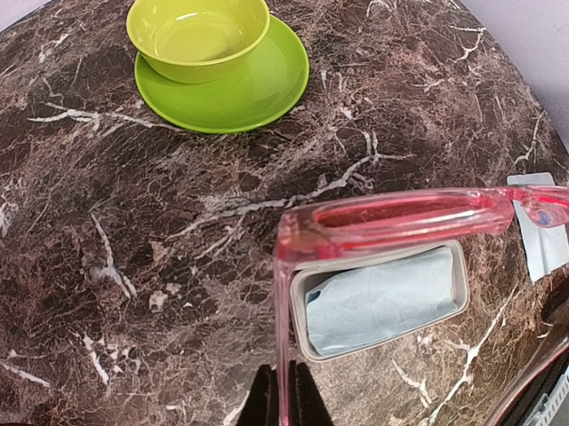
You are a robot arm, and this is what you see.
<question>From the camera, how far is the spot at pixel (340,314) (inches)? Roughly is fine. Don't use digits.</question>
<answer>nine inches</answer>
<question>Depth to the spot at pixel (357,131), please. (Unit: inches) Roughly is fine. Don't use digits.</question>
<answer>ten inches</answer>
<question>What distance is the spot at pixel (55,21) from the camera at (inches)? Roughly is fine. Don't use digits.</question>
<answer>nine inches</answer>
